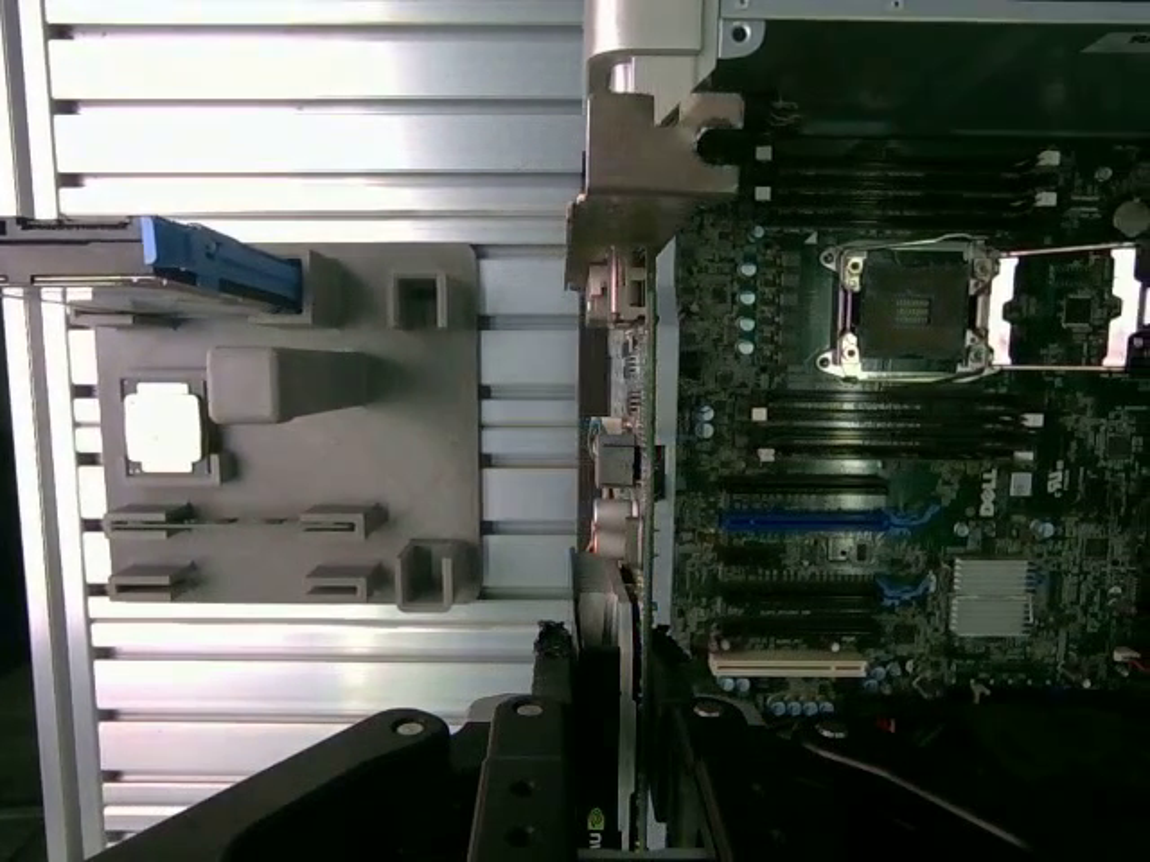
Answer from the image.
the on-screen vertical direction for getting the motherboard located at (911, 503) to the CPU socket is up
the way the motherboard located at (911, 503) has to move sideways to be horizontally centred in the shot: left.
